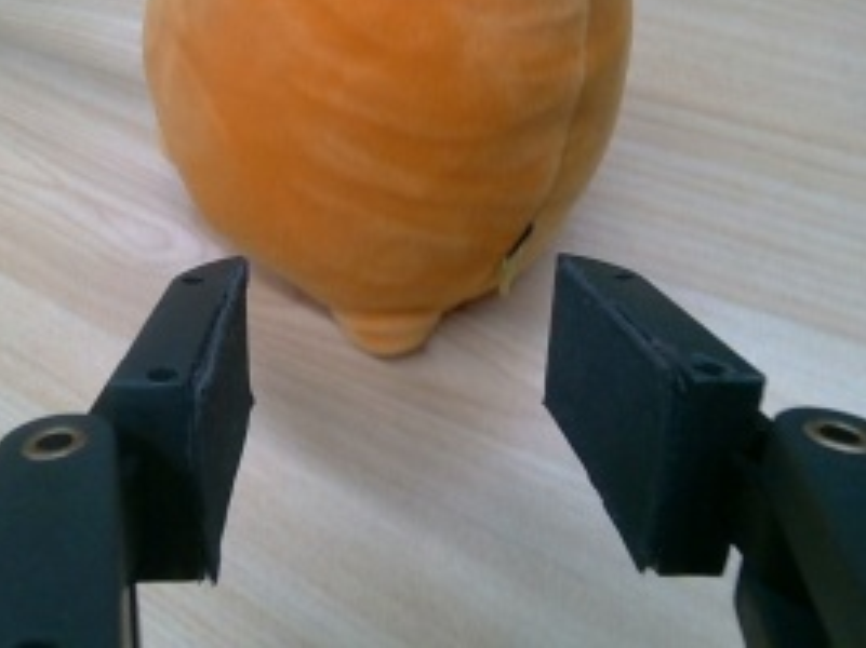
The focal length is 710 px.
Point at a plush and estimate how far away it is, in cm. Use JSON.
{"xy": [390, 8], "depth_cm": 13.2}
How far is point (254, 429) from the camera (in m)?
0.188
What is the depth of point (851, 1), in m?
0.276
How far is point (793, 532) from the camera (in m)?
0.061
